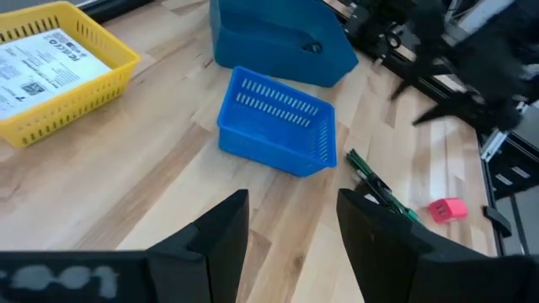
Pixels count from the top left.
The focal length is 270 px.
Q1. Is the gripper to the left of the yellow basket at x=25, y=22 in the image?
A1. No

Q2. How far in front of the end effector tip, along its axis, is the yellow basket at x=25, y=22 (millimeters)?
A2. Approx. 218 mm.

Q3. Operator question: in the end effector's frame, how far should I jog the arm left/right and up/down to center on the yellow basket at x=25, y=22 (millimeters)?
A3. The gripper should go 269 mm left and 89 mm up.

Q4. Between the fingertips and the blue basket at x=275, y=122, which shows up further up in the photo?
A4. In the photo, the blue basket at x=275, y=122 appears further up.

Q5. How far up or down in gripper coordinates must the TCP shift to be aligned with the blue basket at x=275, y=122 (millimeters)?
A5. In the gripper's own frame, the vertical correction needed to align with the blue basket at x=275, y=122 is 41 mm down.

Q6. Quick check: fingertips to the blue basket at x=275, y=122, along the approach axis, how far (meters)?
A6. Around 0.310 m forward.

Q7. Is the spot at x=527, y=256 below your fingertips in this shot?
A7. Yes.

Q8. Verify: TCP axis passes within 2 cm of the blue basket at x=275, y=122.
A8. No

